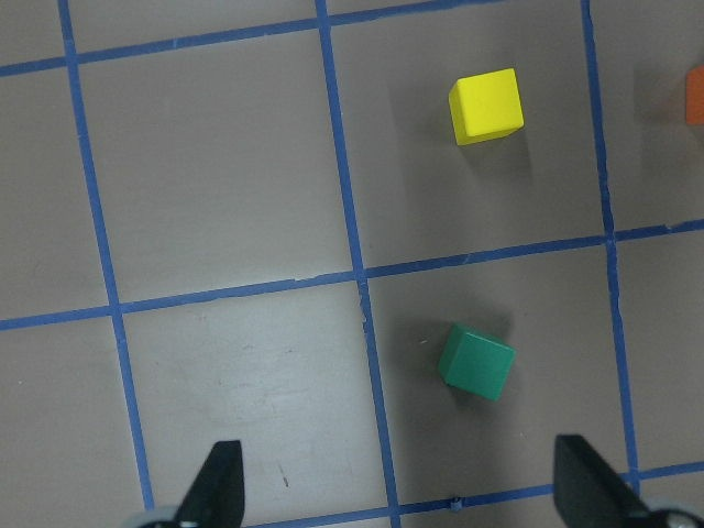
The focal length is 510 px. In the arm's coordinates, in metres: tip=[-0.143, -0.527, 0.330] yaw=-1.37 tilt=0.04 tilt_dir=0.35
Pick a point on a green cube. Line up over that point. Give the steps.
Green cube: at (475, 362)
Going straight down, the gripper lands at: (370, 303)
Offset right in the picture ≈ 0.091 m
Offset up in the picture ≈ -0.046 m
Picture right, in the arm's axes = (cos(yaw), sin(yaw)) = (cos(-1.37), sin(-1.37)) = (0.199, -0.980)
Picture up, in the arm's axes = (-sin(yaw), cos(yaw)) = (0.980, 0.199)
Move = offset right * picture right + offset up * picture up = 0.091 * (0.199, -0.980) + (-0.046) * (0.980, 0.199) = (-0.027, -0.098) m
New position = tip + move = (-0.143, -0.527) + (-0.027, -0.098) = (-0.170, -0.625) m
Distance to move = sqrt((-0.027)^2 + (-0.098)^2) = 0.102 m
Lined up already (within 0.02 m)? 0.102 >= 0.02, so no
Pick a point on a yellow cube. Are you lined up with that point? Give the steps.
Yellow cube: at (485, 101)
Going straight down, the gripper lands at: (370, 303)
Offset right in the picture ≈ 0.099 m
Offset up in the picture ≈ 0.179 m
Picture right, in the arm's axes = (cos(yaw), sin(yaw)) = (cos(-1.37), sin(-1.37)) = (0.199, -0.980)
Picture up, in the arm's axes = (-sin(yaw), cos(yaw)) = (0.980, 0.199)
Move = offset right * picture right + offset up * picture up = 0.099 * (0.199, -0.980) + 0.179 * (0.980, 0.199) = (0.195, -0.061) m
New position = tip + move = (-0.143, -0.527) + (0.195, -0.061) = (0.052, -0.588) m
Distance to move = sqrt(0.195^2 + (-0.061)^2) = 0.204 m
Lined up (within 0.02 m)? 0.204 >= 0.02, so no
